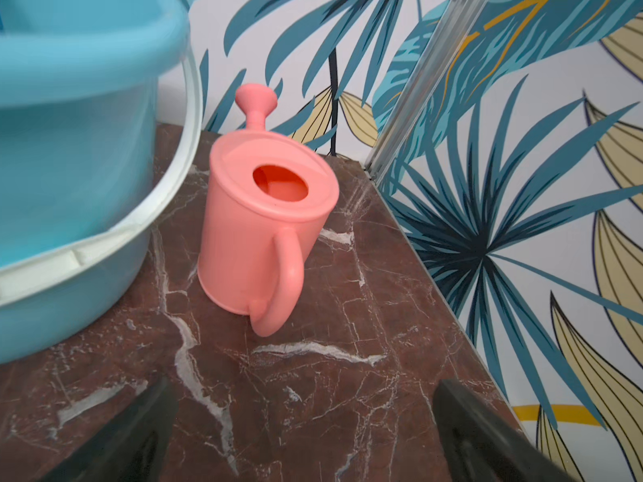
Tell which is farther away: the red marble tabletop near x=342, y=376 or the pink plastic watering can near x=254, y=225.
red marble tabletop
